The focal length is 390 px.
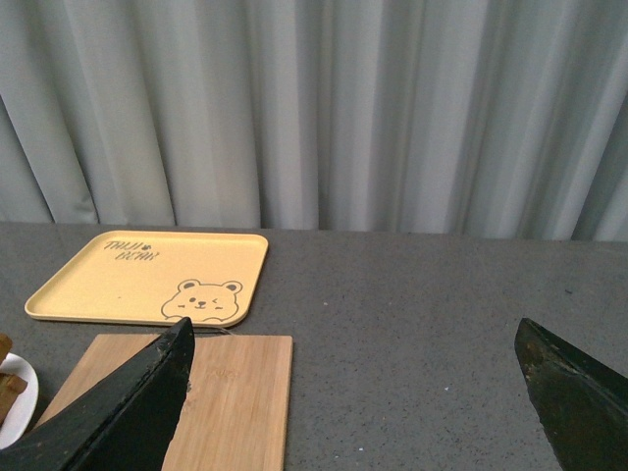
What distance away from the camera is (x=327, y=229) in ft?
2.537

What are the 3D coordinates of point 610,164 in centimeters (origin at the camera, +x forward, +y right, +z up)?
(65.9, 50.5, 12.9)

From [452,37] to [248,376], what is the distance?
552 mm

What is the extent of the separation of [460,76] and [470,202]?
9.50 inches

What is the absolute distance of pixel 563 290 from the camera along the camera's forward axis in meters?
0.577

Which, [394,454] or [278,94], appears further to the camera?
[278,94]

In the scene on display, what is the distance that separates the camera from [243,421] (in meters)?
0.377

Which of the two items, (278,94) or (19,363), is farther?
(278,94)

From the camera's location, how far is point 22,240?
0.714 metres

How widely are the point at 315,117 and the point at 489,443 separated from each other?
0.517 meters

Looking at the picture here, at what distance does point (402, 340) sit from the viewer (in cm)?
48.8

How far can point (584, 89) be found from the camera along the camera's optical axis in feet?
2.017

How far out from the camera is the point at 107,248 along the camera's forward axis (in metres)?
0.683

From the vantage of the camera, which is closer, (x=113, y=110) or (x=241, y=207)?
(x=113, y=110)

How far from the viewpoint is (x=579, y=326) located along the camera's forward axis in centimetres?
51.3

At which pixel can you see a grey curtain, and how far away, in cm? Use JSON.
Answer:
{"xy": [314, 109], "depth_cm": 64.7}

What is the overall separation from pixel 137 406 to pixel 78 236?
30.23 inches

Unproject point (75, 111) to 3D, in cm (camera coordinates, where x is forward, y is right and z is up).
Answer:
(66.3, -41.0, 22.1)
